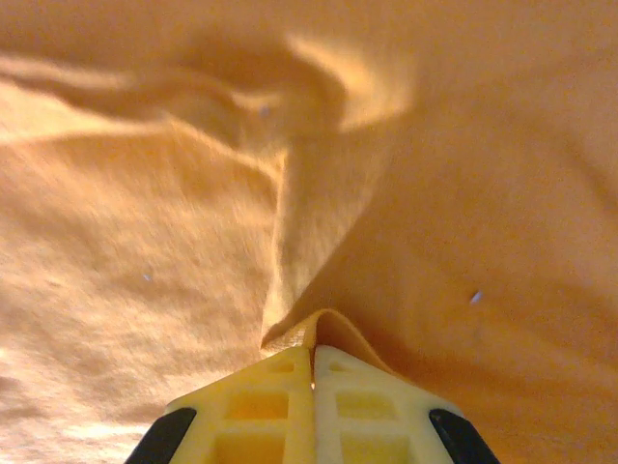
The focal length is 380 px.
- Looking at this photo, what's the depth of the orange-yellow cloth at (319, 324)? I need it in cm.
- 10.7 cm
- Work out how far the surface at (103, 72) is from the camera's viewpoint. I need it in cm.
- 9.2 cm
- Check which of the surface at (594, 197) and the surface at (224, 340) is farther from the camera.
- the surface at (224, 340)
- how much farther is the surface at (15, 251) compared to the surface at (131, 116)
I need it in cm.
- 2.2 cm
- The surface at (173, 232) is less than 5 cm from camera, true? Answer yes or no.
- no
